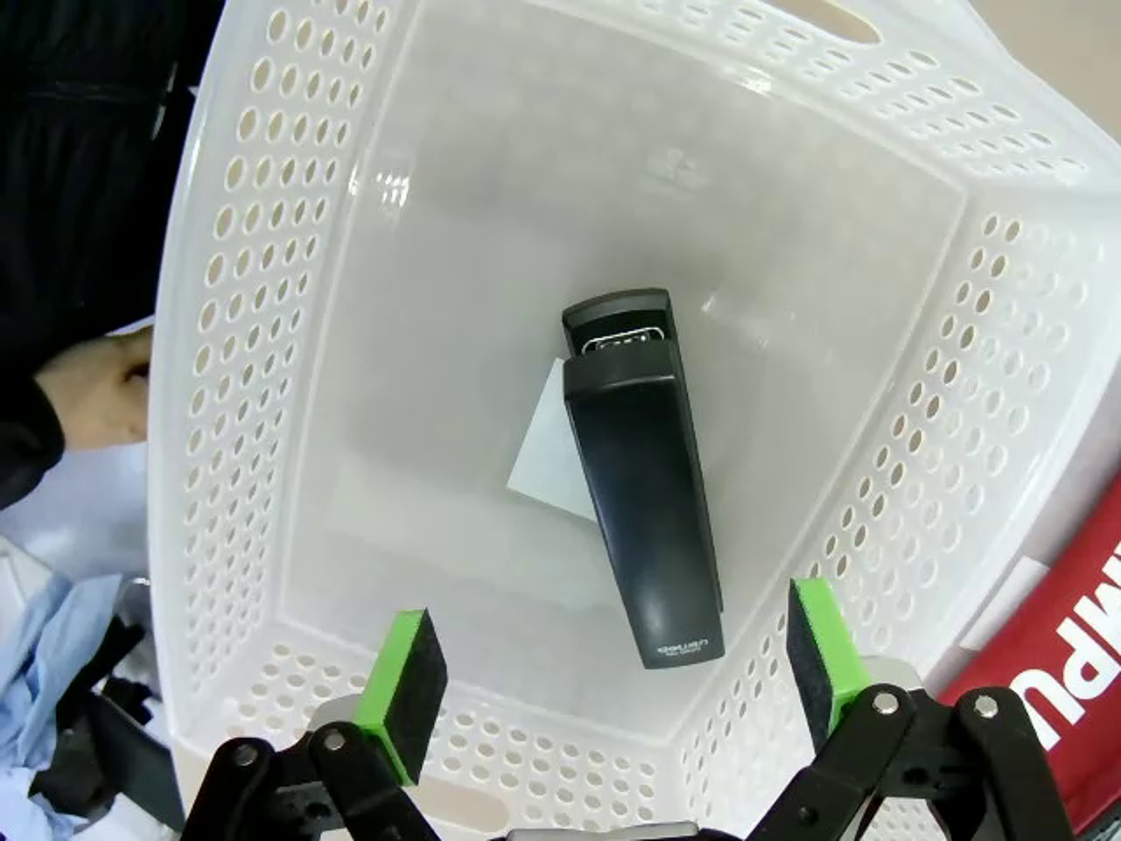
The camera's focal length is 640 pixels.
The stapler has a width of 29 millimetres.
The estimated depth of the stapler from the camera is 161 millimetres.
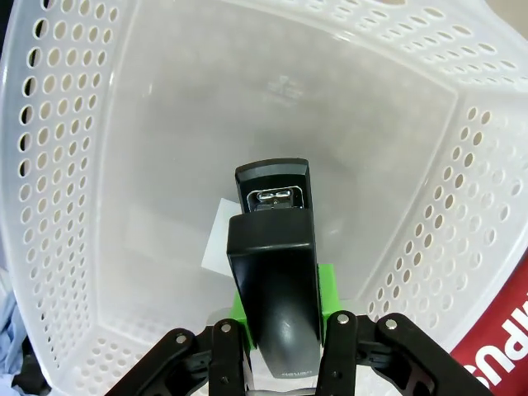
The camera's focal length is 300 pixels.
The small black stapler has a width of 27 millimetres.
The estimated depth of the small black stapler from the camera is 98 millimetres.
